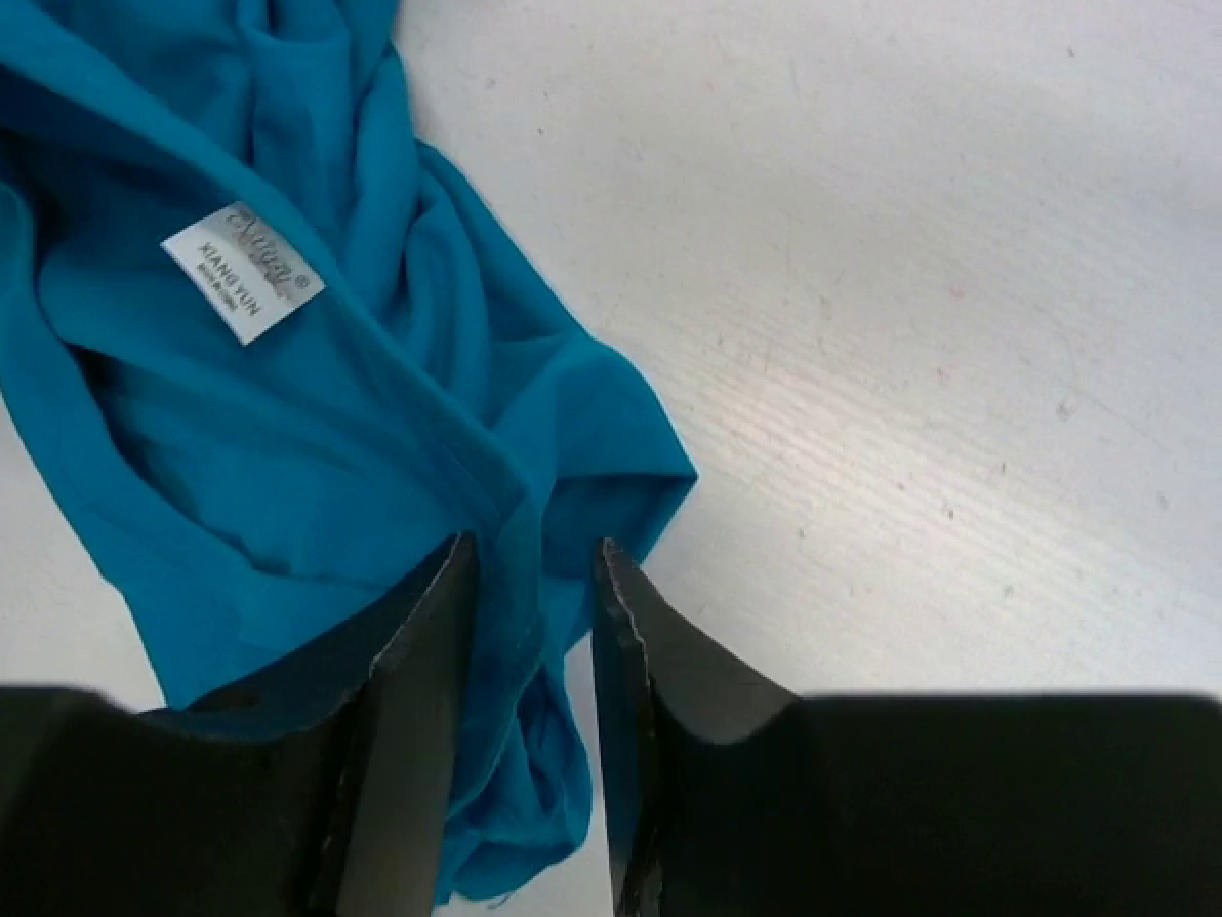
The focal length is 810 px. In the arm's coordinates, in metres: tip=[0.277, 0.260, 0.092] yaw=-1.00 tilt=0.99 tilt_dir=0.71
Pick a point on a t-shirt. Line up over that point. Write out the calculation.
T-shirt: at (259, 435)
Where the gripper would land: (539, 556)
Gap right in the image ≈ -0.068 m
Gap up in the image ≈ 0.026 m
Image right, in the arm's axes = (cos(yaw), sin(yaw)) = (cos(-1.00), sin(-1.00)) = (0.540, -0.841)
Image up, in the arm's axes = (-sin(yaw), cos(yaw)) = (0.841, 0.540)
Move = gap right × image right + gap up × image up = -0.068 × (0.540, -0.841) + 0.026 × (0.841, 0.540) = (-0.015, 0.071) m
Goal = tip + move = (0.277, 0.260) + (-0.015, 0.071) = (0.262, 0.331) m
Length of the move = √((-0.015)² + 0.071²) = 0.073 m
Lined up already (within 0.02 m)? 0.073 ≥ 0.02, so no
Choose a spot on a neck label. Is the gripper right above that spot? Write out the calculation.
Neck label: at (245, 273)
Where the gripper would land: (539, 556)
Gap right in the image ≈ -0.062 m
Gap up in the image ≈ 0.057 m
Image right, in the arm's axes = (cos(yaw), sin(yaw)) = (cos(-1.00), sin(-1.00)) = (0.540, -0.841)
Image up, in the arm's axes = (-sin(yaw), cos(yaw)) = (0.841, 0.540)
Move = gap right × image right + gap up × image up = -0.062 × (0.540, -0.841) + 0.057 × (0.841, 0.540) = (0.014, 0.083) m
Goal = tip + move = (0.277, 0.260) + (0.014, 0.083) = (0.291, 0.343) m
Length of the move = √(0.014² + 0.083²) = 0.084 m
Lined up (within 0.02 m)? 0.084 ≥ 0.02, so no
